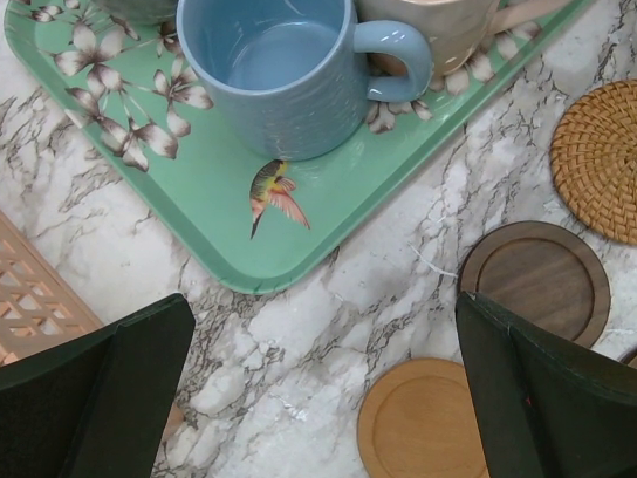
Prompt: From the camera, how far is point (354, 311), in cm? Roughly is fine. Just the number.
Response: 29

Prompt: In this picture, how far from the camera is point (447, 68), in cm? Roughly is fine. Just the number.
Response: 28

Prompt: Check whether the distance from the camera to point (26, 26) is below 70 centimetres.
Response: Yep

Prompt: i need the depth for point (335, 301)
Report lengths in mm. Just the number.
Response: 294

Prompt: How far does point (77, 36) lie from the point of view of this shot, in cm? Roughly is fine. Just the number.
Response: 35

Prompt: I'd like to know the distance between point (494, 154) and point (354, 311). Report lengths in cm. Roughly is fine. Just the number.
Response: 14

